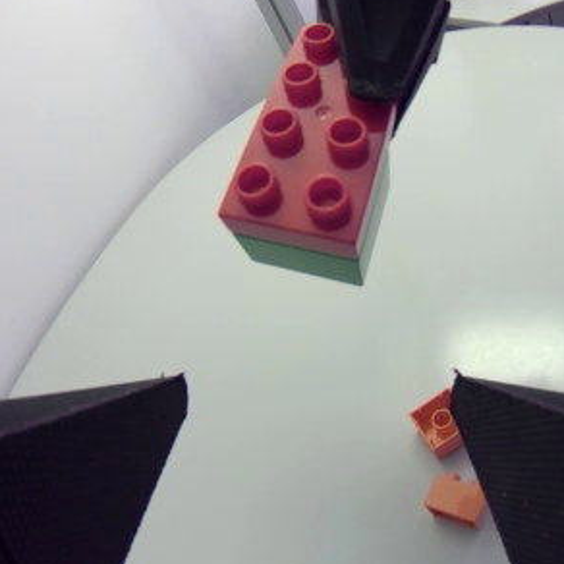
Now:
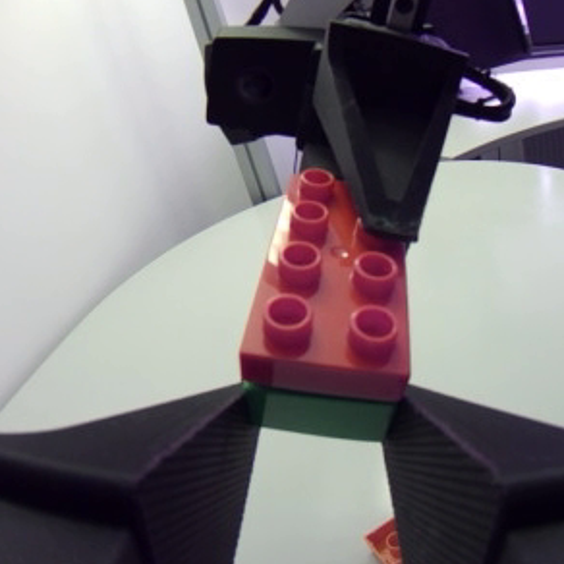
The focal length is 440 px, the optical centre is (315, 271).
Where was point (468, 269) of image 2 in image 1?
[520, 132]
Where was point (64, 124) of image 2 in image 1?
[89, 24]
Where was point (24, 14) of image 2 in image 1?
out of view
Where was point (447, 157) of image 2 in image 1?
[492, 22]
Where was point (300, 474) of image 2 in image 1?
[347, 348]
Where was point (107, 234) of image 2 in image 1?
[147, 123]
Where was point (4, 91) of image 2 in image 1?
[21, 6]
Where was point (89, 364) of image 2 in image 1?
[138, 253]
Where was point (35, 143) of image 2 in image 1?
[61, 48]
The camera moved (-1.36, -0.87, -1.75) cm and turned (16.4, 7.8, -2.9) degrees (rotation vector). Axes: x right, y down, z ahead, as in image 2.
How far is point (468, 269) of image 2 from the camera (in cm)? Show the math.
In image 1: (520, 132)
Lens distortion: too large to triangulate
Depth by eye: about 51.4 cm
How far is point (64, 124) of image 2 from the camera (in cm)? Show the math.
In image 1: (89, 24)
Lens distortion: too large to triangulate
Depth by eye: about 71.0 cm
